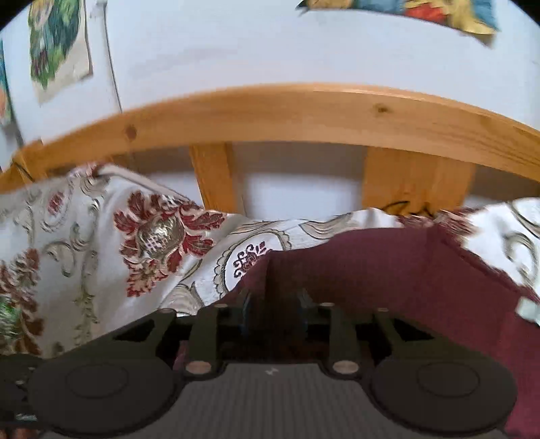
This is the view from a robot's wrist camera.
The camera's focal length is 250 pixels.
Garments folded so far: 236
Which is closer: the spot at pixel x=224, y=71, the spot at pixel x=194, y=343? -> The spot at pixel x=194, y=343.
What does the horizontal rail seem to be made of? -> It seems to be made of wood.
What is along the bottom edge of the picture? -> A black gripper
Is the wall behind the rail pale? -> Yes, it is pale.
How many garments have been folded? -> 236 garments
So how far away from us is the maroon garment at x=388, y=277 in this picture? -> 16.1 centimeters.
